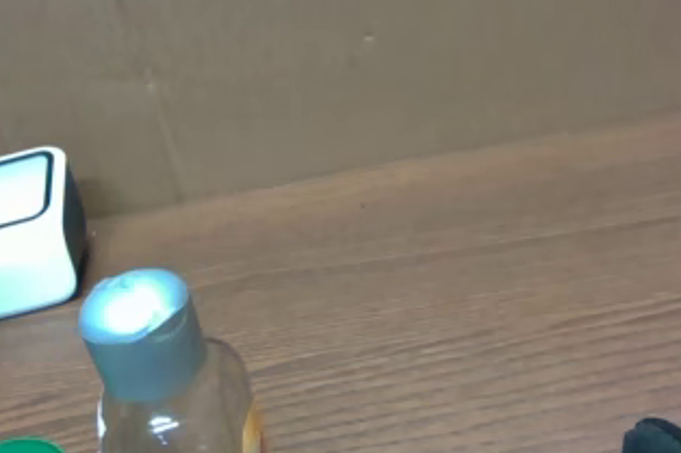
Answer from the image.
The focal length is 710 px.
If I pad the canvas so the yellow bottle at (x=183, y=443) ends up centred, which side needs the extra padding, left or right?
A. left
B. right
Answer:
A
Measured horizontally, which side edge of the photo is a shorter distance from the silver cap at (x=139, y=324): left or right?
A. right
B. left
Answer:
B
